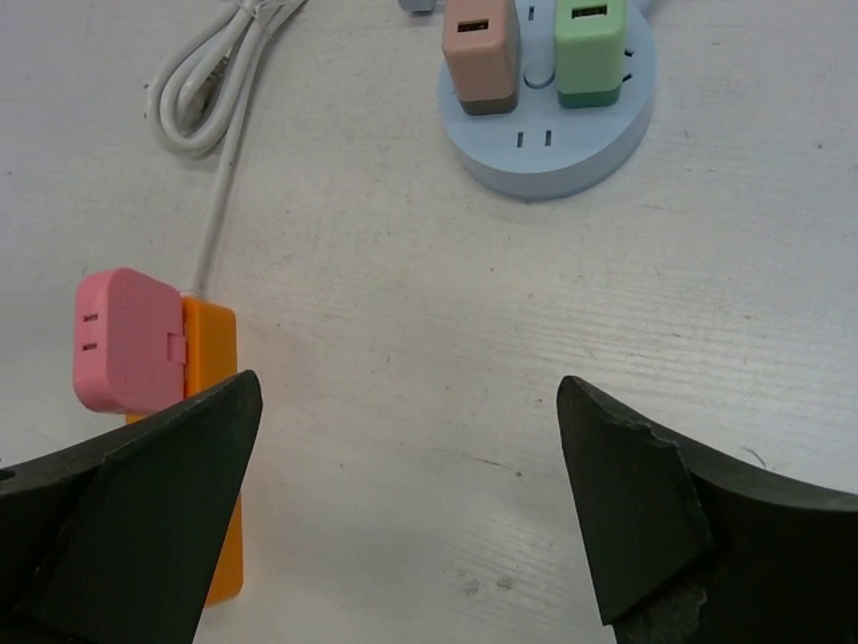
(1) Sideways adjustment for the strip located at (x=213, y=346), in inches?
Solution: left 4.4
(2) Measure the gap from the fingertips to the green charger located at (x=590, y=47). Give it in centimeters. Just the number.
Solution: 14.6
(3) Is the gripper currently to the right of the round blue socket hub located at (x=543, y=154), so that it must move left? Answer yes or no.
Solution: No.
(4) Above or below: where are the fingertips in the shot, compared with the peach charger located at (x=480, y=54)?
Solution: Below.
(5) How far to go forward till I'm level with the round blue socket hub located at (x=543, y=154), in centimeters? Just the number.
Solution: 12.7
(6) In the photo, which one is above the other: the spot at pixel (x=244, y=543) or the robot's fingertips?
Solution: The robot's fingertips.
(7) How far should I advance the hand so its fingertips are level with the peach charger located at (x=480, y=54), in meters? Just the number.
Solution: 0.133
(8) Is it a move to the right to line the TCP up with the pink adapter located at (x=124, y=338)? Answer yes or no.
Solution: No.
